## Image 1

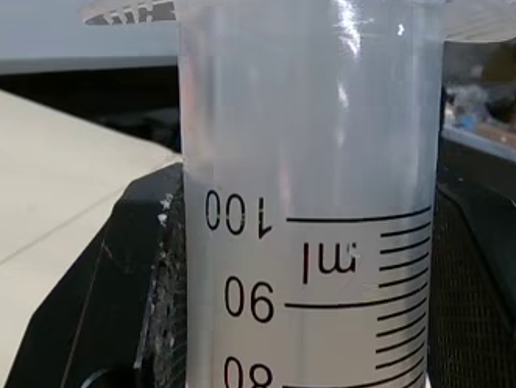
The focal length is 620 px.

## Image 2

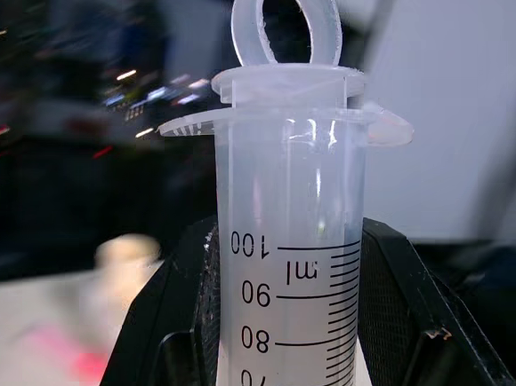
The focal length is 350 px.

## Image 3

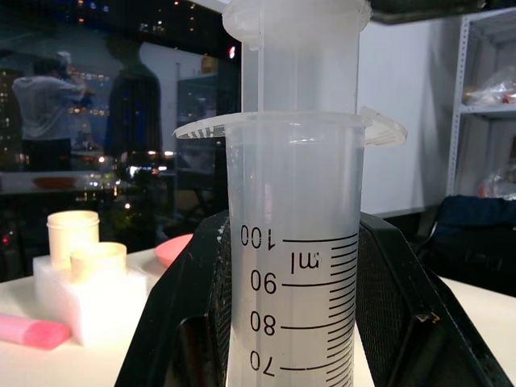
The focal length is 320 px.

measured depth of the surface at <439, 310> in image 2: 2.4 inches
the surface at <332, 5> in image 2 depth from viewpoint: 3.1 inches
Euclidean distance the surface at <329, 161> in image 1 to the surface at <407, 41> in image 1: 0.7 inches
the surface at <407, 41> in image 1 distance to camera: 2.8 inches
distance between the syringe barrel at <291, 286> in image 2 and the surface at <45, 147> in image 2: 36.5 inches
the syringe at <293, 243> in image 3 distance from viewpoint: 2.9 inches
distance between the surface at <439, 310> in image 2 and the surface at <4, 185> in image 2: 39.3 inches
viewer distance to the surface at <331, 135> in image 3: 2.8 inches
